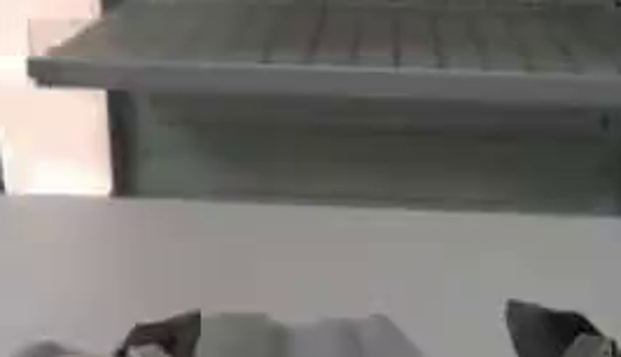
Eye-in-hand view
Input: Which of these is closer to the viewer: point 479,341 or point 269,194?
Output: point 479,341
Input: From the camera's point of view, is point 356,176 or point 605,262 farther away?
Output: point 356,176
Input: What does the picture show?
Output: A blurry view of a plain pale surface with a grey, slatted shelf-like structure behind it and gripper parts along the bottom edge.
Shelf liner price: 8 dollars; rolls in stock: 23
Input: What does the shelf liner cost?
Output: 8 dollars
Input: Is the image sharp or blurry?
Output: Blurry and low resolution
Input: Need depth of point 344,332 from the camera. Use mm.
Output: 350
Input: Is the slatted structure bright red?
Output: No, it's grey
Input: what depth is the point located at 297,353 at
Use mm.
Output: 335
